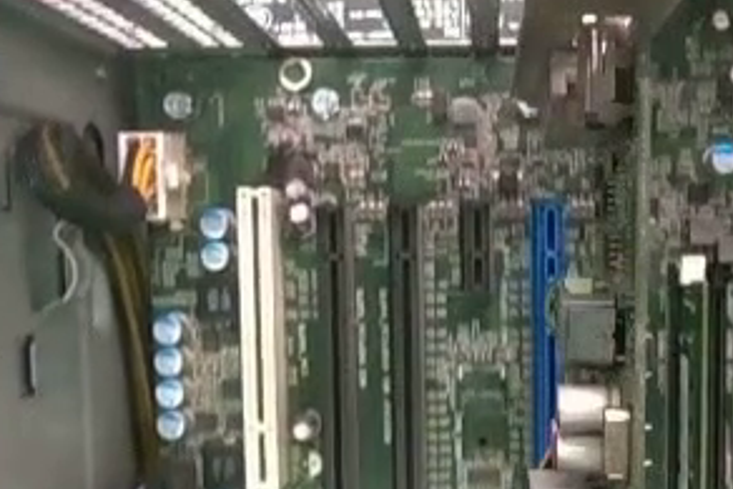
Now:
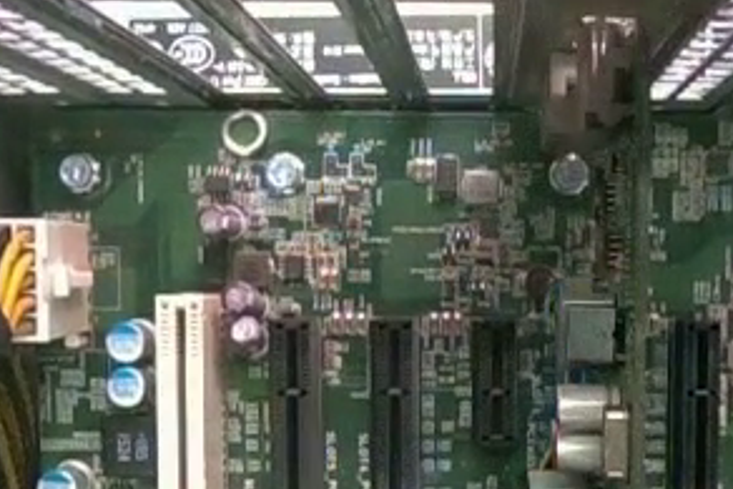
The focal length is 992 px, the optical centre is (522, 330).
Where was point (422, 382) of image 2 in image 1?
[425, 252]
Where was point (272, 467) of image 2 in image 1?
[319, 314]
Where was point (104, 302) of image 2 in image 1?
[196, 197]
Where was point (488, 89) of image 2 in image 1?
[467, 40]
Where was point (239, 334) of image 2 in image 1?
[295, 216]
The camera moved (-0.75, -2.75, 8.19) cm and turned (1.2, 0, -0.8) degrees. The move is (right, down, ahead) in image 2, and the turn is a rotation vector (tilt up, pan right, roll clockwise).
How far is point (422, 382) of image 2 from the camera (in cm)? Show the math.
Same point in image 1: (425, 252)
Lens distortion: small
Corrected for the turn = (425, 252) rotated by (-1.2, 0, 0.8) degrees = (426, 272)
Parallax in y = 272 - 382 = -110 px
Pixels from centre = 272 - 330 = -58 px
Depth = (focal length * move down - pixels from centre * move ahead) / parallax = (992 * (-2.75) - (-58) * 8.19) / (-110) = (-2728 - (-475.02)) / (-110) = -2252.98 / (-110) = 20.5 cm
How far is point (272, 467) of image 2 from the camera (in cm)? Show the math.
Same point in image 1: (319, 314)
Lens distortion: small
Corrected for the turn = (319, 314) rotated by (-1.2, 0, 0.8) degrees = (319, 332)
Parallax in y = 332 - 467 = -135 px
Pixels from centre = 332 - 330 = 2 px
Depth = (focal length * move down - pixels from centre * move ahead) / parallax = (992 * (-2.75) - 2 * 8.19) / (-135) = (-2728 - 16.38) / (-135) = -2744.38 / (-135) = 20.3 cm
